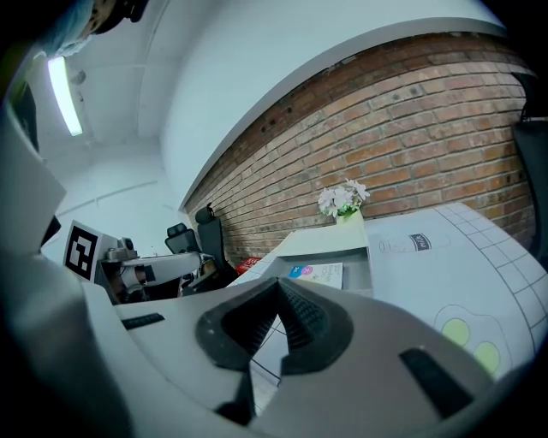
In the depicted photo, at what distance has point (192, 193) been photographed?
1721mm

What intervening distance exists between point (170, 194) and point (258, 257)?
234.7cm

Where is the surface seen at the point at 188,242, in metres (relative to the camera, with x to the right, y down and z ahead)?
(-1.529, 0.460, 1.964)

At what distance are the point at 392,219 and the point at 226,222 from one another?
131.2 cm

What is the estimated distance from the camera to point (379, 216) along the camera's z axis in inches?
18.39

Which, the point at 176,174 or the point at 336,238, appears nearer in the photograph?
the point at 336,238

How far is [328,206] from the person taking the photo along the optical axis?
0.467 metres

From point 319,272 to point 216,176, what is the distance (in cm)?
120.6

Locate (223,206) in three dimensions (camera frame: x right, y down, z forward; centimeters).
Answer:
(-52.3, -9.3, 121.6)

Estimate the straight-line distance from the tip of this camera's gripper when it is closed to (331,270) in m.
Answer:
0.227

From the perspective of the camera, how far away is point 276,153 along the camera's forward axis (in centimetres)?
68.1

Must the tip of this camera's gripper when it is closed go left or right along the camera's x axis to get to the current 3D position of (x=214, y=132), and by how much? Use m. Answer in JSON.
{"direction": "left", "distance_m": 0.420}

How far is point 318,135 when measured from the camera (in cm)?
51.8

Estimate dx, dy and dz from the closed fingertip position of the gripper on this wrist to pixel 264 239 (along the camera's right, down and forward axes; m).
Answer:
(-0.093, 0.133, 0.882)

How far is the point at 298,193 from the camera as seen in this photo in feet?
2.235

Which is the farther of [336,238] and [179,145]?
[179,145]

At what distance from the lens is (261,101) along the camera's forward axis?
19.15 inches

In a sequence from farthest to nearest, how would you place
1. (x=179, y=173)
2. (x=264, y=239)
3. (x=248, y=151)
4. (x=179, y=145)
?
1. (x=179, y=173)
2. (x=179, y=145)
3. (x=264, y=239)
4. (x=248, y=151)

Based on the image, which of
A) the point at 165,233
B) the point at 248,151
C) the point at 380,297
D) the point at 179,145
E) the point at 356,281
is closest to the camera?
the point at 380,297

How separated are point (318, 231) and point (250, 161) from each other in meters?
0.663

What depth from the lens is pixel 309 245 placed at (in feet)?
1.115

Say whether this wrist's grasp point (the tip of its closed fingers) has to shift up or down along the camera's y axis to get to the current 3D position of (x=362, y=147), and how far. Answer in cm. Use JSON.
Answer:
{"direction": "up", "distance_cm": 32.8}

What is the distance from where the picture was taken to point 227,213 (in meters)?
1.212

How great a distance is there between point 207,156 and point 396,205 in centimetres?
119.3

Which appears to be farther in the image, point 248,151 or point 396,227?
point 248,151

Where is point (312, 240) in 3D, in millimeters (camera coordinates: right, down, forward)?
(103, 71, 360)

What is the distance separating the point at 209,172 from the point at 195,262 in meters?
1.309
